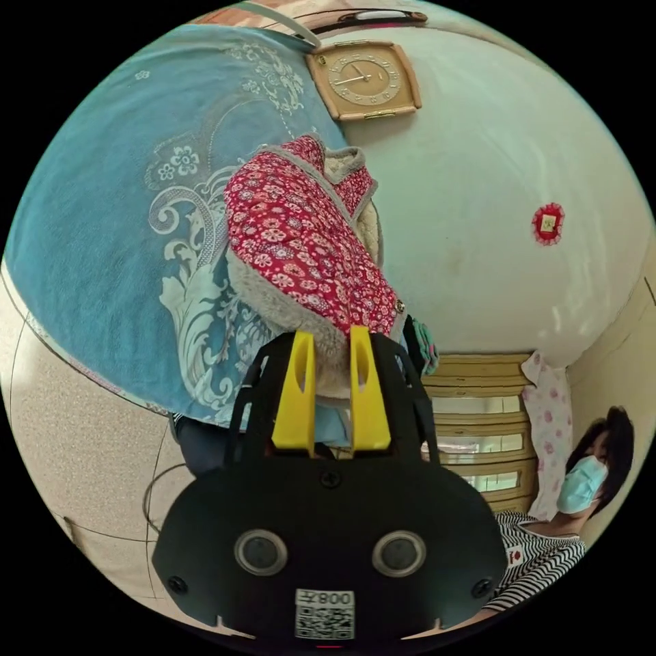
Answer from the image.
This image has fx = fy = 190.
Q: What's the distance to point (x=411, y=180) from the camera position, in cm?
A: 75.4 cm
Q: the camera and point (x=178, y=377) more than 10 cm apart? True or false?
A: true
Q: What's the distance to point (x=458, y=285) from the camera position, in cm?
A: 123.5 cm
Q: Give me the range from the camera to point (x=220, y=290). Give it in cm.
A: 21.0 cm
